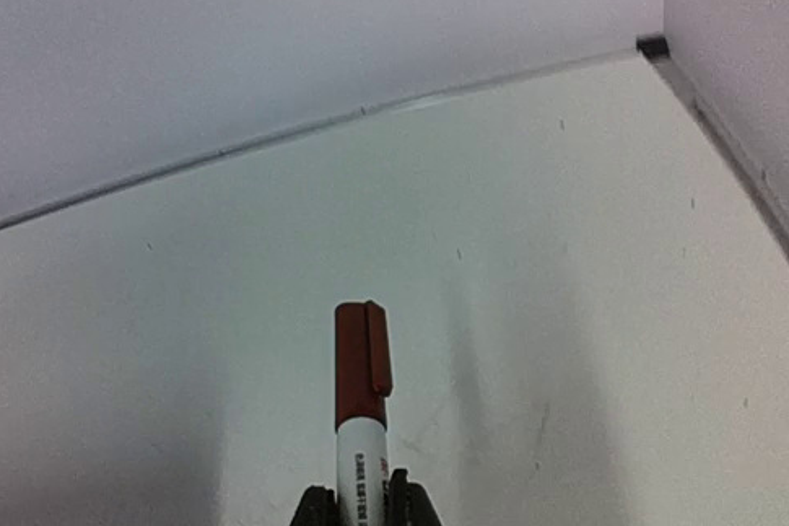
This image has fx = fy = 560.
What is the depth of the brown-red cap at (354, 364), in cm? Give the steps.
Real size: about 1.2 cm
Edge pixels: (335, 364), (389, 364)
Size in pixels = 389 - 335 = 54 px
Depth = focal length * real size / size in pixels = 560 * 1.2 / 54 = 12.4 cm
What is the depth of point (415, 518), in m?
0.08
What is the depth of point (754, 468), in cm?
21.2
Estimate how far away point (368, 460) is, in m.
0.10
